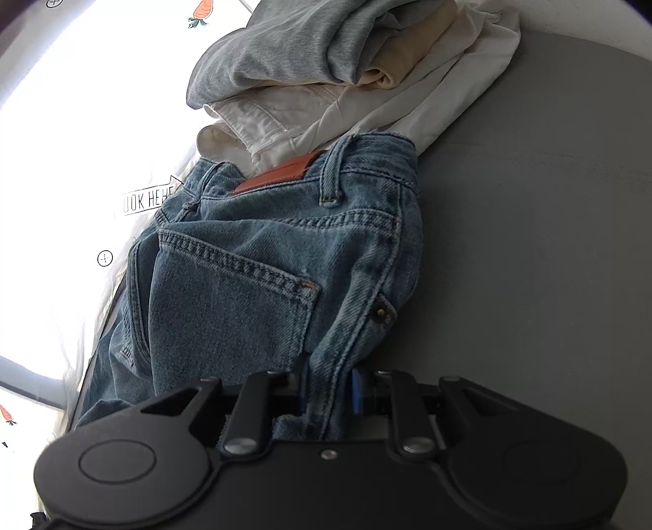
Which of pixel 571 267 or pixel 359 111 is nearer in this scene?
pixel 571 267

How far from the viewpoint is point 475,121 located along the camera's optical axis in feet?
0.63

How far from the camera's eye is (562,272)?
123 mm

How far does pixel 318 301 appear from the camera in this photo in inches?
4.85

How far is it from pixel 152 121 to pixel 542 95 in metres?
0.50

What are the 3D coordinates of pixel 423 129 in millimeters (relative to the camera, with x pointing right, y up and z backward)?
(65, 110, -192)

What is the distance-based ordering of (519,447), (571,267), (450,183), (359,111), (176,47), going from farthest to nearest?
1. (176,47)
2. (359,111)
3. (450,183)
4. (571,267)
5. (519,447)

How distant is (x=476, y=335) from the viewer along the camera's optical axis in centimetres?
13.8

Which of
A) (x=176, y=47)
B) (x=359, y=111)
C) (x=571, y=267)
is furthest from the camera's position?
(x=176, y=47)

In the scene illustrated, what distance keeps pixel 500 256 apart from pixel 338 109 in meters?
0.16

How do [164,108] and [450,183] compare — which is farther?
[164,108]

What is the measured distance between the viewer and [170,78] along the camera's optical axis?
1.128 ft

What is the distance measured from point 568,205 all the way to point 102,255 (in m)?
0.57

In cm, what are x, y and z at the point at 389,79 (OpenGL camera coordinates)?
(4.4, 15.5, -19.2)

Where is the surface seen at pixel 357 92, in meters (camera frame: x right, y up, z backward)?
(0.020, 0.149, -0.205)

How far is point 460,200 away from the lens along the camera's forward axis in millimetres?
173

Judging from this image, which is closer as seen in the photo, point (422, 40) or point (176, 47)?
point (422, 40)

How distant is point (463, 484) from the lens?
0.04m

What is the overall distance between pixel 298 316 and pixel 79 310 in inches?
18.98

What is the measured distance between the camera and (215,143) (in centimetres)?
27.5

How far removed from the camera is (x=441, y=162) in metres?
0.19

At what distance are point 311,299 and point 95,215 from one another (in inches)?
17.44
